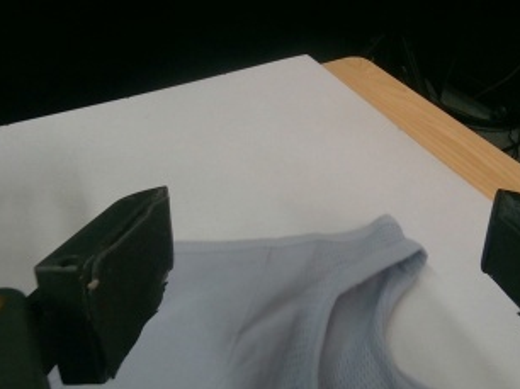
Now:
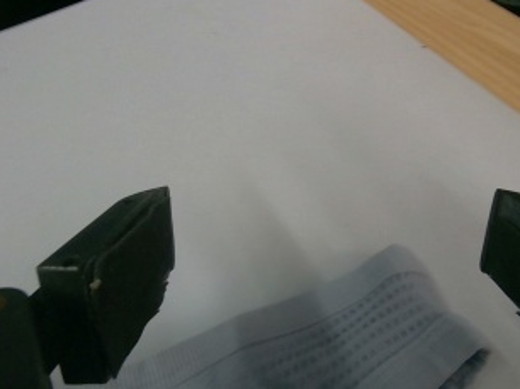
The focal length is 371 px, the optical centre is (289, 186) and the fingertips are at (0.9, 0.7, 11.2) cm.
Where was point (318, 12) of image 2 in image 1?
[336, 104]
